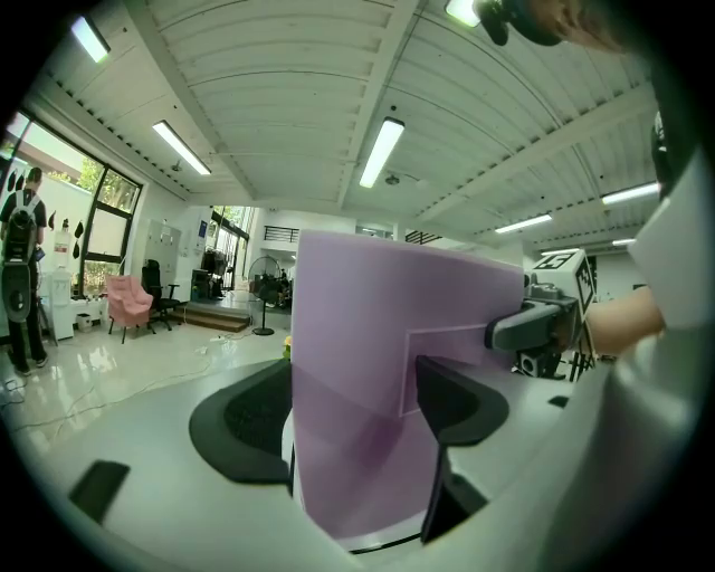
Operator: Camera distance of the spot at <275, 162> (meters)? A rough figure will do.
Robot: Its depth is about 2.23 meters.
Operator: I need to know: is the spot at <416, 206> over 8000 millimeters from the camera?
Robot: no
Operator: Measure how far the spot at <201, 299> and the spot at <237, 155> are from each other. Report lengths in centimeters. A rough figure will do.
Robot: Approximately 346 centimeters.
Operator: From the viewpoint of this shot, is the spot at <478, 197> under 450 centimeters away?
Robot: yes
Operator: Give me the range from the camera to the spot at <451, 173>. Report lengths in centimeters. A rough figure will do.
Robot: I'd say 214 centimeters.
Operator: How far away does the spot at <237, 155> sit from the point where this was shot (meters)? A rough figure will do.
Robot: 1.96 meters, roughly.
